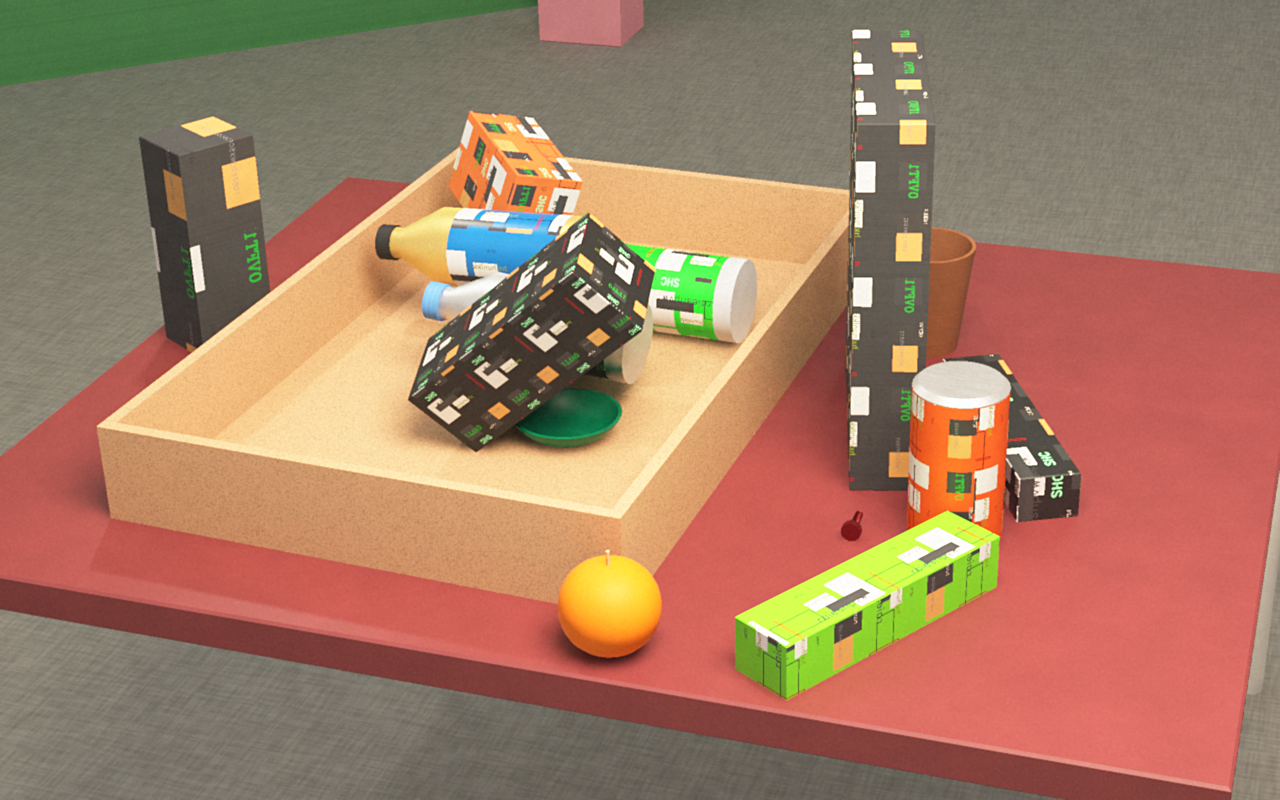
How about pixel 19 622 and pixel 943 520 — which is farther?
pixel 19 622

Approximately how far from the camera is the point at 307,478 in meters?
1.469

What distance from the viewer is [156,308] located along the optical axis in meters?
3.578

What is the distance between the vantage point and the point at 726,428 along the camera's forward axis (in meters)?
1.575

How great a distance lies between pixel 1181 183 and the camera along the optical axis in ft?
13.023

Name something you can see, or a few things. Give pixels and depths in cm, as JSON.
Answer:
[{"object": "box", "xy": [204, 226], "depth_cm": 174.0}]

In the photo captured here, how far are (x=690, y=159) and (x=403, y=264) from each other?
2.275 meters

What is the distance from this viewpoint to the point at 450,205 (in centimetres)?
199.0

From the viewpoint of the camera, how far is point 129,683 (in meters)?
2.594

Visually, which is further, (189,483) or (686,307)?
(686,307)

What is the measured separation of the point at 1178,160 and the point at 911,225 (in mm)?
2762

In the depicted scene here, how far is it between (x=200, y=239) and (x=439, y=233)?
19.3 centimetres

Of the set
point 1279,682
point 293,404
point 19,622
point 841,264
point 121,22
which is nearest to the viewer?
point 293,404

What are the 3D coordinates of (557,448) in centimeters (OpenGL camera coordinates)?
(-6.3, -3.7, -162.6)

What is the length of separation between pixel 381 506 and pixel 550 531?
0.125 meters

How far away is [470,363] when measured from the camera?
61.60 inches

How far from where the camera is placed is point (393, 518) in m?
1.456

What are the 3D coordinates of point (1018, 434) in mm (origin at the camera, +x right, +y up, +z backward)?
(275, -25, -1559)
